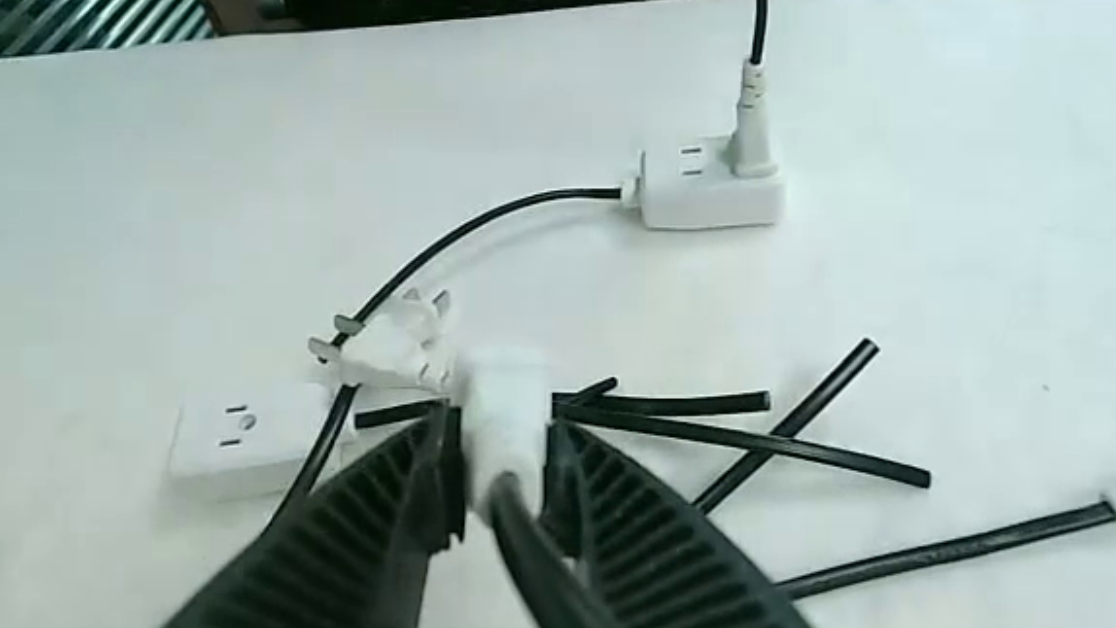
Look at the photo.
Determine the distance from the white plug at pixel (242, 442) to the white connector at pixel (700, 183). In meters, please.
Approximately 0.166 meters.

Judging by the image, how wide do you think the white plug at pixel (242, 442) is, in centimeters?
Approximately 3.1 centimeters.

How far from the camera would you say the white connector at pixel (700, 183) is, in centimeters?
Approximately 29.1 centimeters.

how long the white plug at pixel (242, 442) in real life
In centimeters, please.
Approximately 4.5 centimeters.

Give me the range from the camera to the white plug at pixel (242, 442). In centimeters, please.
Approximately 25.7 centimeters.

